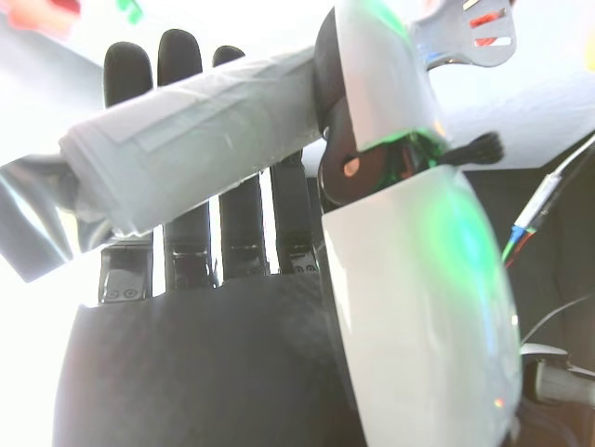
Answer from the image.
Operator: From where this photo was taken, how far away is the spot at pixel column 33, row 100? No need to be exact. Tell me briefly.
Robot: 31 centimeters.
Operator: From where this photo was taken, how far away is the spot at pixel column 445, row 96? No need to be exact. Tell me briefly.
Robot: 37 centimeters.
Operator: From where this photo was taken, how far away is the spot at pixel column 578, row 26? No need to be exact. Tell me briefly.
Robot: 23 centimeters.
